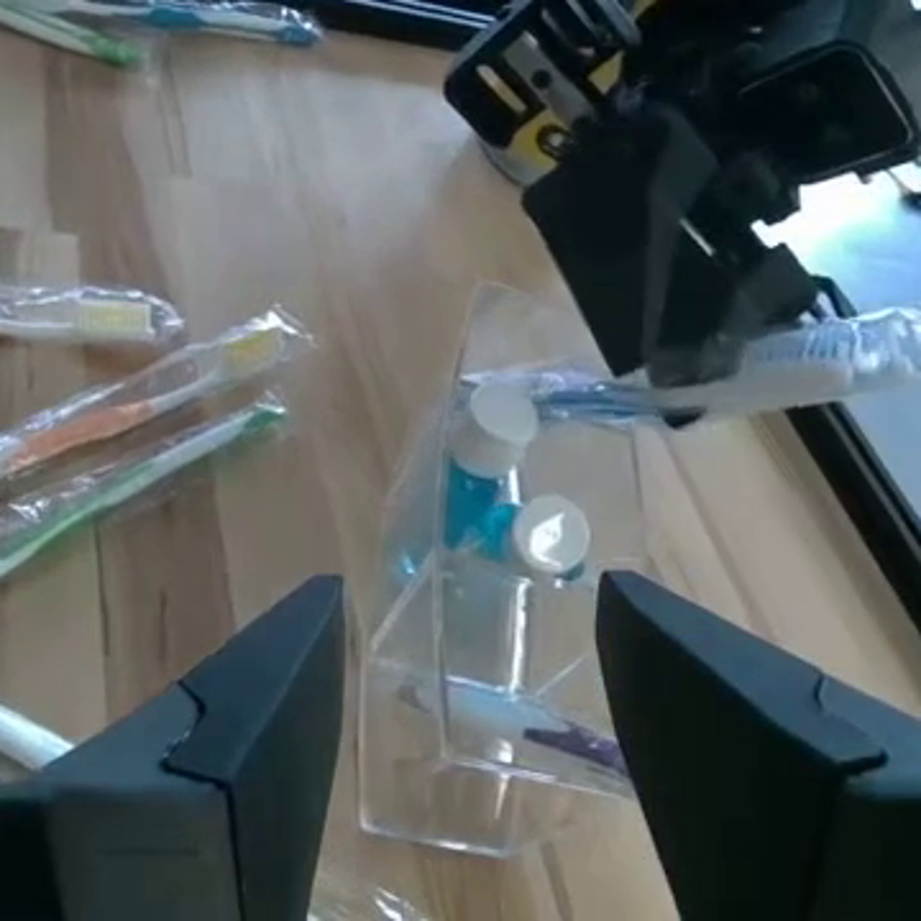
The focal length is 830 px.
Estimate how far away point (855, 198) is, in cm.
266.9
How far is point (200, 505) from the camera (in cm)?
30.7
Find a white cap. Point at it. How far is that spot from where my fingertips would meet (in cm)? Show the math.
Where the fingertips would meet: pixel (485, 600), depth ≈ 10.9 cm
White cap: pixel (495, 433), depth ≈ 22.7 cm
Ahead = object depth - fingertip depth = 22.7 - 10.9 = 11.8 cm
Right of the fingertips ≈ 1.4 cm
Down from the fingertips ≈ -2.5 cm
Total distance = √(ahead² + right² + down²) = √(11.8² + 1.4² + (-2.5)²) = 12.1 cm
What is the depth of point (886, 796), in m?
0.054
